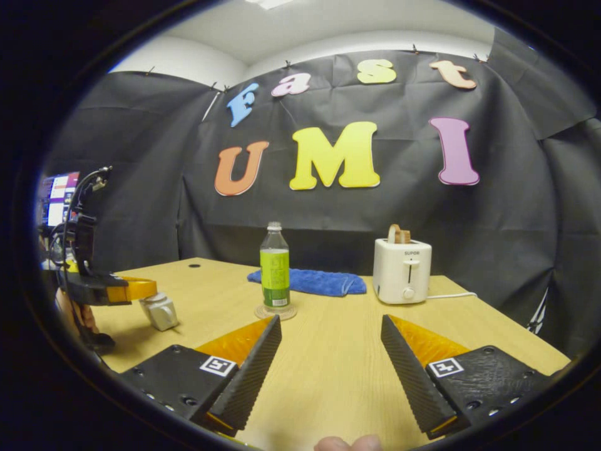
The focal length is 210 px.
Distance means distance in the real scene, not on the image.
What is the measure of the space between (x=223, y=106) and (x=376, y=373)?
1718mm

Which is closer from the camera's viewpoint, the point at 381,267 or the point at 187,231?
the point at 381,267

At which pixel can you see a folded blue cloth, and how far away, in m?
[314,282], 0.584 m

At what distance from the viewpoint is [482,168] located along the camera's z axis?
1.457 feet

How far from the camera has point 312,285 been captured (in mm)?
563

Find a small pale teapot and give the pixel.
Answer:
(159, 311)

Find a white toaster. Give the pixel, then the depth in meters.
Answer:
(402, 270), 0.398 meters

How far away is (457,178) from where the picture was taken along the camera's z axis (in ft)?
1.611

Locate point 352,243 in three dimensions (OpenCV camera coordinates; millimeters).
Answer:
(179, 71, 679)

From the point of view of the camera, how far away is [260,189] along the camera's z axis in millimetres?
869

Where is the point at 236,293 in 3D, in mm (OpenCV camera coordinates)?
(-189, 214, 523)

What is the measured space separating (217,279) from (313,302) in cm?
37.3

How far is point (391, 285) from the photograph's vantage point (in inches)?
16.27

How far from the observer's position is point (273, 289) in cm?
39.8

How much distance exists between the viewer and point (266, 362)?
0.316 feet

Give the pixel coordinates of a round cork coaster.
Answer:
[268,312]

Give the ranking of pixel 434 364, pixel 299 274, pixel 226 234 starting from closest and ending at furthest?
pixel 434 364 → pixel 299 274 → pixel 226 234

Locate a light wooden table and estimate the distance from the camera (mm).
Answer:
(333,351), 253 mm

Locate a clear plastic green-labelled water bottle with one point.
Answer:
(275, 268)

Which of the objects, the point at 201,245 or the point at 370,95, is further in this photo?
the point at 201,245

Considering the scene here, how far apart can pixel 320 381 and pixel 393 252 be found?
339 millimetres

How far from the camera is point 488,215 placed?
1.454 feet

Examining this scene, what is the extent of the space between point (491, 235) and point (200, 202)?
1.377 metres
